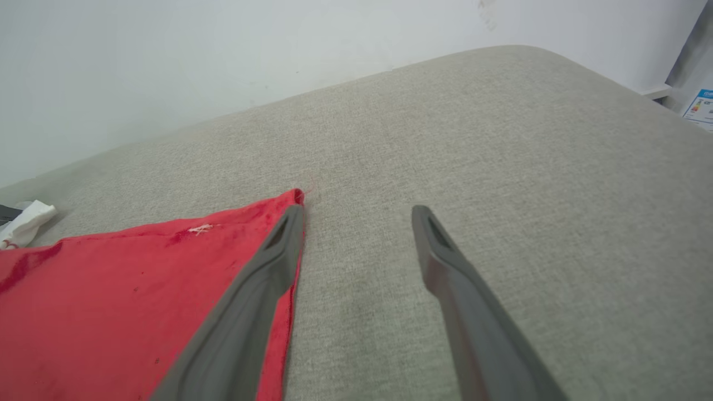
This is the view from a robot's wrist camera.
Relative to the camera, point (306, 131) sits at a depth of 28.3 cm.
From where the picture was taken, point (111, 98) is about 48.9 cm away.
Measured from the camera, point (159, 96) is 49.9 cm away.
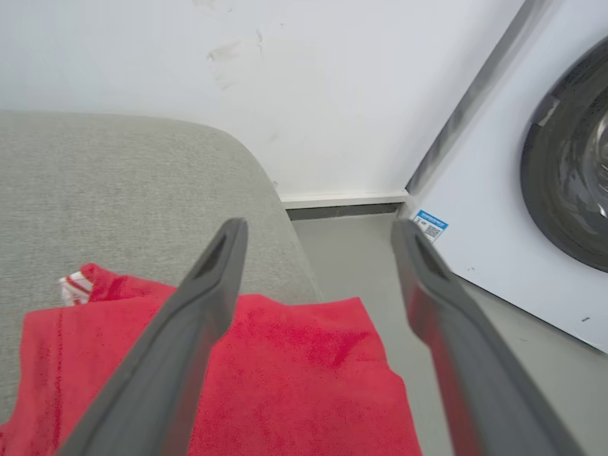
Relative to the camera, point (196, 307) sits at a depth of 7.7 cm.
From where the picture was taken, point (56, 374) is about 16.9 cm away.
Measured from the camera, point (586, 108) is 51.5 cm away.
